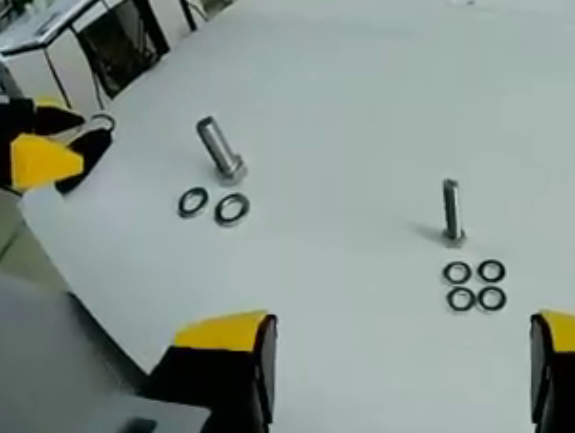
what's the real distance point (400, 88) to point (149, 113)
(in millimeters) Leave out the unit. 356
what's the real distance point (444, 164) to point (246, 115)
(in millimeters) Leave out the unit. 240
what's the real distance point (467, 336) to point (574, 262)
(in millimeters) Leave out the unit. 91
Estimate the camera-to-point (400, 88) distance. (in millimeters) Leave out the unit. 396
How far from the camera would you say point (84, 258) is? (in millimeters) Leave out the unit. 398
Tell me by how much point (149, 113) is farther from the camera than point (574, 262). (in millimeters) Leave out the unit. 324
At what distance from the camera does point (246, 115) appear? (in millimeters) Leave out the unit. 456
